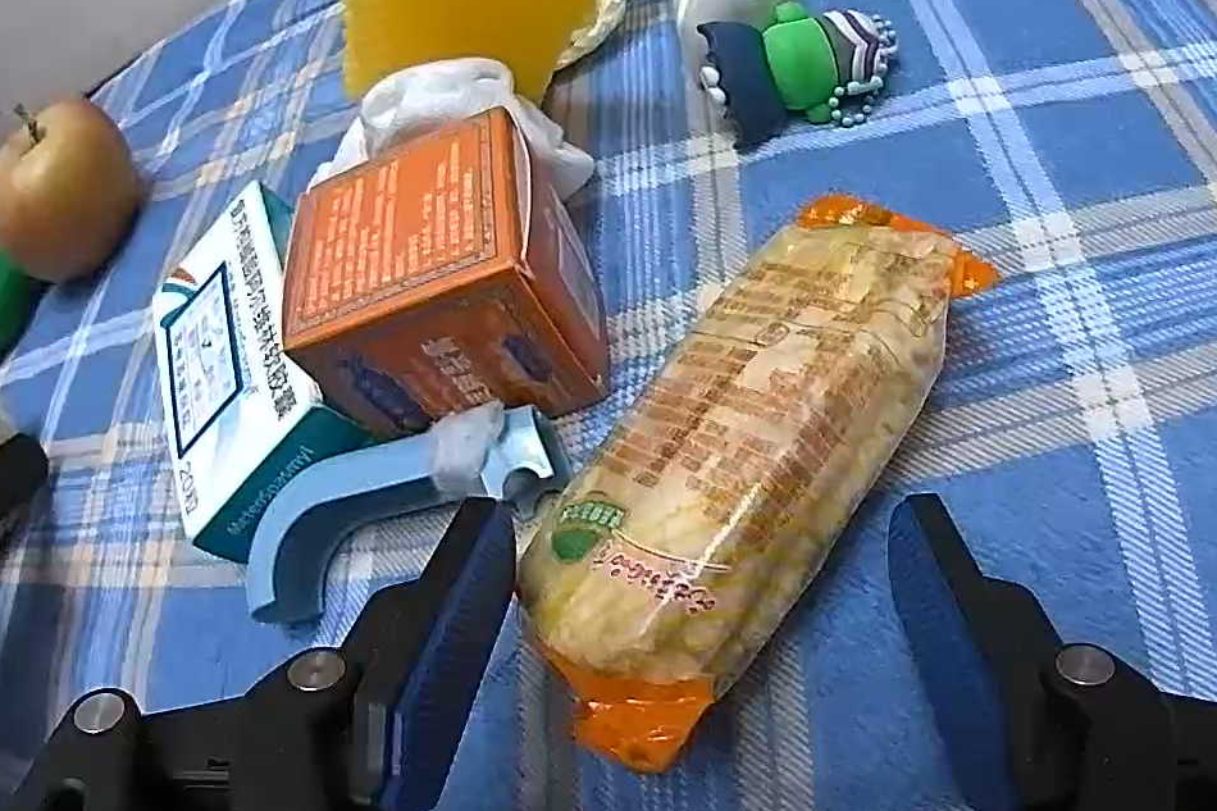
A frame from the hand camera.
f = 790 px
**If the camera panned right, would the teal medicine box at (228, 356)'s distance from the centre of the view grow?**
yes

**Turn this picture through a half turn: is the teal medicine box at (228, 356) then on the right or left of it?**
right

